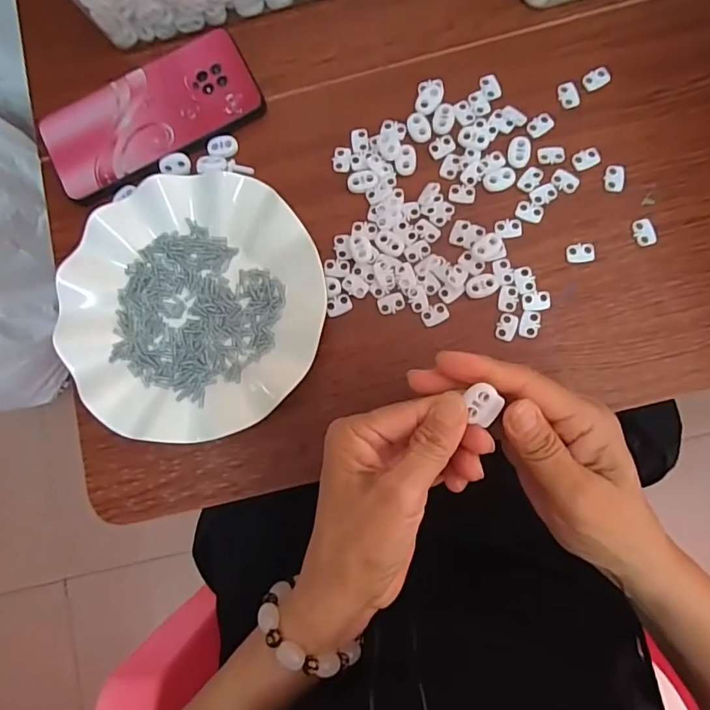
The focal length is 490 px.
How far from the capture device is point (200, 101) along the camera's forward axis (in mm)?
369

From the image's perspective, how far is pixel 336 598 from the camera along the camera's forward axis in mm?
222

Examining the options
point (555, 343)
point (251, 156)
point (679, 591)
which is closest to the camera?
point (679, 591)

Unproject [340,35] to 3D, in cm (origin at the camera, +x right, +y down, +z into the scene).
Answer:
(-1.1, -25.3, 38.6)

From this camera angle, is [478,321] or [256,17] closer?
[478,321]

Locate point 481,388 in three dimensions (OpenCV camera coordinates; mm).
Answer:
(64, 17, 248)

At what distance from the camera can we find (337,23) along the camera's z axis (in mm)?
388

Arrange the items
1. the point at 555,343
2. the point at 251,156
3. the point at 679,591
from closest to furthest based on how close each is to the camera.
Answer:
the point at 679,591 < the point at 555,343 < the point at 251,156

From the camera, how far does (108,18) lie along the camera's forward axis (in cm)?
36.0

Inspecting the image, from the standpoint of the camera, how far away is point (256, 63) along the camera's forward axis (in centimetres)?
37.8

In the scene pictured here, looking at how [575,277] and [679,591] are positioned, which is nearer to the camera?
[679,591]

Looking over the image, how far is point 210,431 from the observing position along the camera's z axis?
12.87 inches

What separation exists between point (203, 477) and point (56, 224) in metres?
0.227

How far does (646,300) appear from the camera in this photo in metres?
0.341

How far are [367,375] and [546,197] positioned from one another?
18.1 centimetres

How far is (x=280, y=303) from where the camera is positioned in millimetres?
345

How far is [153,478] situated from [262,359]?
116 millimetres

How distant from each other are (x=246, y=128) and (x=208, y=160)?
0.128 feet

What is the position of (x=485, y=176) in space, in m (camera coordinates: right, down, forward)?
(0.094, -0.129, 0.352)

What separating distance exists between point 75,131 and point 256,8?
0.170m

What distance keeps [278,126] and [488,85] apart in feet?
0.528

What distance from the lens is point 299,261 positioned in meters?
0.336

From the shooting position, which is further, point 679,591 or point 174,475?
point 174,475
